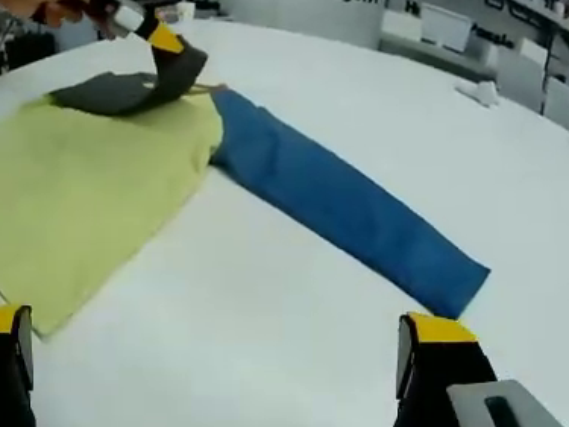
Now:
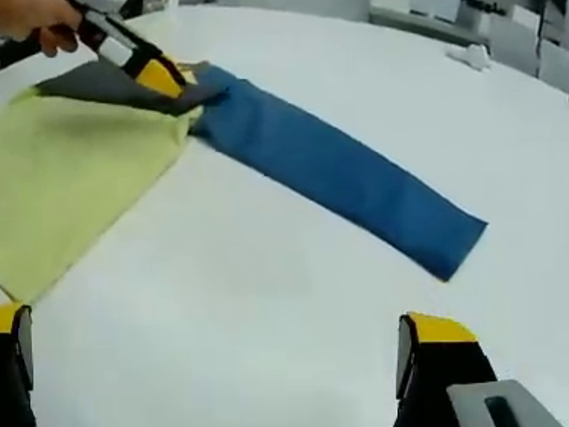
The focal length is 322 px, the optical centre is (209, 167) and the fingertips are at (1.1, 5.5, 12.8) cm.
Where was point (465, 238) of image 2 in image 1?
[469, 284]
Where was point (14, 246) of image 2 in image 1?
[27, 270]
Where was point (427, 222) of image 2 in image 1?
[435, 267]
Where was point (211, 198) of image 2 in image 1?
[231, 233]
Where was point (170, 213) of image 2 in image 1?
[190, 247]
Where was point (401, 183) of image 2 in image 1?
[410, 225]
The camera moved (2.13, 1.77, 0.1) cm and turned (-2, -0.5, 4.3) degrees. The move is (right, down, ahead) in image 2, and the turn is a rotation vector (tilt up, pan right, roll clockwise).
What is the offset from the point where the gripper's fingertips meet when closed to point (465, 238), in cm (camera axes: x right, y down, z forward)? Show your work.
Match in image 1: (469, 284)
Lens distortion: too large to triangulate
Depth by eye ≈ 19.5 cm
Right of the camera ≈ 20.7 cm
Down from the camera ≈ 5.7 cm
From the fingertips = (right, down, depth) - fingertips = (20.7, 5.7, 19.5) - (1.1, 5.5, 12.8) = (19.6, 0.2, 6.7) cm
Between the fingers? no
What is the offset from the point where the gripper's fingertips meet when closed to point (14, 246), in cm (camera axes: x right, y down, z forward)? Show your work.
Match in image 1: (27, 270)
Lens distortion: too large to triangulate
Depth by eye ≈ 21.9 cm
Right of the camera ≈ -15.7 cm
Down from the camera ≈ 6.4 cm
From the fingertips = (right, down, depth) - fingertips = (-15.7, 6.4, 21.9) - (1.1, 5.5, 12.8) = (-16.8, 0.9, 9.1) cm
Between the fingers? no
